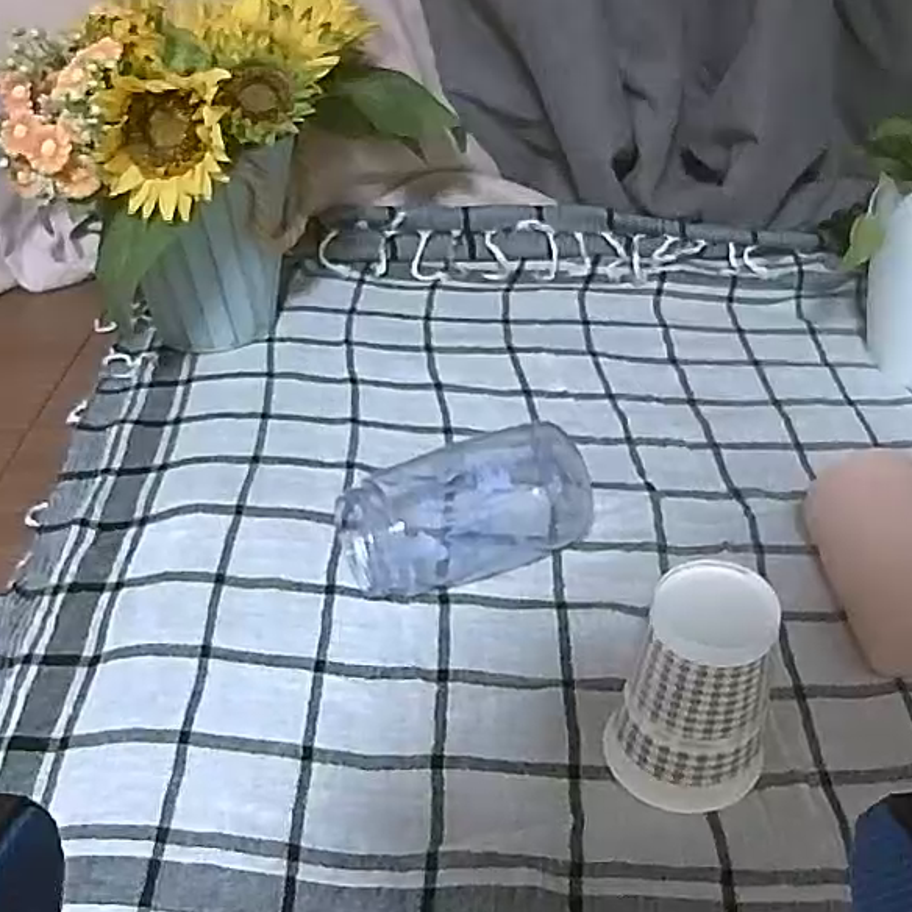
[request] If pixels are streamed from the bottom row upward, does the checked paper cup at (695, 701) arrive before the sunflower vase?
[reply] Yes
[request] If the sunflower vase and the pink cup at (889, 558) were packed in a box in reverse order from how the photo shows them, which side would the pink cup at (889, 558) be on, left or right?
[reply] Left
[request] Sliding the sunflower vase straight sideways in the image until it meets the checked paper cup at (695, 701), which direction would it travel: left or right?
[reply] Right
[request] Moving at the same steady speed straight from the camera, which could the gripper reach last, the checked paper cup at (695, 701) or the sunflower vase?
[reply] The sunflower vase
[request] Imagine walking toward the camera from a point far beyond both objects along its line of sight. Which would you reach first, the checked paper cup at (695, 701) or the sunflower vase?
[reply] The sunflower vase
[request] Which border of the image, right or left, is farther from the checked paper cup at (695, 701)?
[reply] Left
